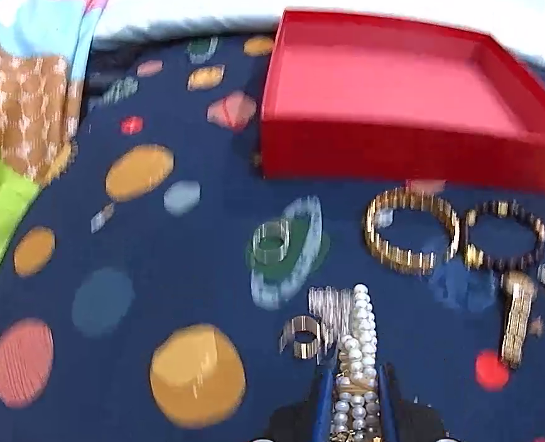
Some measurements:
How far back from the lens is the empty red tray at pixel (x=404, y=75)? Report lengths in cm. Leave out the unit.
=> 36.3
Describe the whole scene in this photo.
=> Several pieces of jewelry lie on a dark blue fabric with colorful spots, next to an empty red box. A gripper at the bottom is at a string of pearly beads, with rings, bracelets and a gold watch nearby. Other colorful fabrics are visible at the upper left.
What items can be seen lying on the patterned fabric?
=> Red box, bracelets, watch, rings, pearly beads
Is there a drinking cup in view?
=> No, there isn't one.
At what distance from the camera does the gold watch at pixel (x=517, y=316) appear? Report lengths in cm. Leave out the unit.
=> 17.0
